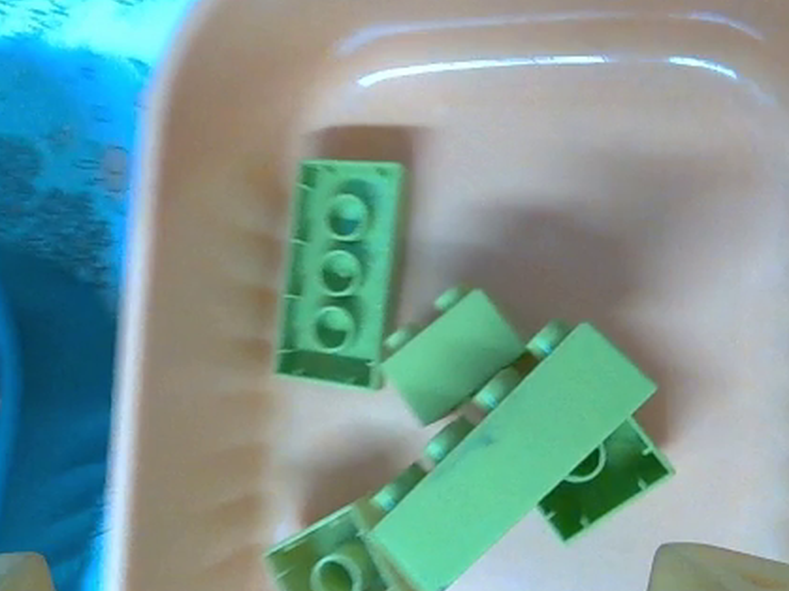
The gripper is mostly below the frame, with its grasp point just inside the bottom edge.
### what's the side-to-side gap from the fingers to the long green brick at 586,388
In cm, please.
right by 4.7

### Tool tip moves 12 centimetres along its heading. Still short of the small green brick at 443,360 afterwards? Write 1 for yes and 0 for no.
0

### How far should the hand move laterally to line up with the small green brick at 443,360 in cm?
right by 2.4

